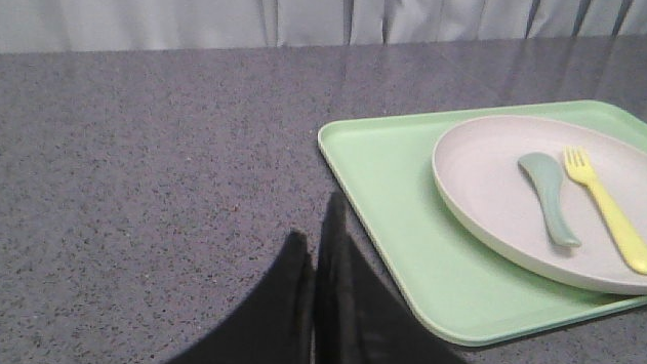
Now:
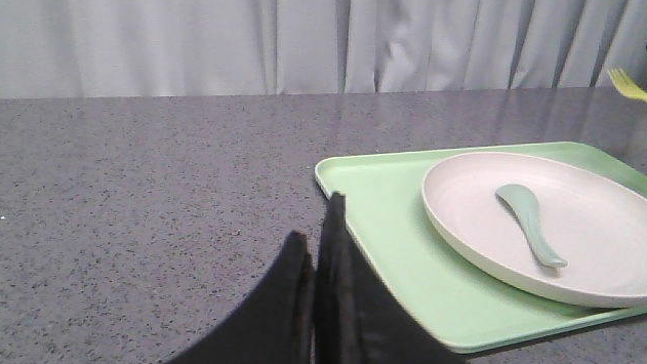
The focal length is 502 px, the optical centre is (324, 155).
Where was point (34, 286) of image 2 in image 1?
[18, 271]
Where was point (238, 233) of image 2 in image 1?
[235, 208]
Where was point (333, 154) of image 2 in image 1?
[337, 116]
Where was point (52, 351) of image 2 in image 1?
[38, 345]
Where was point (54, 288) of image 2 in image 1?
[40, 273]
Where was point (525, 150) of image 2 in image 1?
[542, 109]
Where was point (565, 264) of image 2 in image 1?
[579, 244]
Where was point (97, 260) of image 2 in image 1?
[86, 241]
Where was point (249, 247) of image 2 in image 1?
[247, 225]
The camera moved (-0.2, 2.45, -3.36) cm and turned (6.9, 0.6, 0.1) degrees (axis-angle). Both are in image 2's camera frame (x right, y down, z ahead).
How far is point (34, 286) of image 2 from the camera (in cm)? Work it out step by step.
In image 1: (18, 271)
Lens distortion: small
Corrected for the turn = (18, 271) rotated by (-6.9, -0.6, -0.1) degrees = (0, 338)
Parallax in y = 338 - 286 = 52 px
Pixels from centre = 338 - 155 = 183 px
Depth = (focal length * move down - pixels from centre * move ahead) / parallax = (502 * 2.45 - 183 * (-3.36)) / 52 = (1229.9 - (-614.88)) / 52 = 1844.78 / 52 = 35.5 cm
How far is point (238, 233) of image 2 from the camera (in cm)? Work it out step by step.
In image 1: (235, 208)
Lens distortion: small
Corrected for the turn = (235, 208) rotated by (-6.9, -0.6, -0.1) degrees = (228, 271)
Parallax in y = 271 - 233 = 38 px
Pixels from centre = 271 - 155 = 116 px
Depth = (focal length * move down - pixels from centre * move ahead) / parallax = (502 * 2.45 - 116 * (-3.36)) / 38 = (1229.9 - (-389.76)) / 38 = 1619.66 / 38 = 42.6 cm
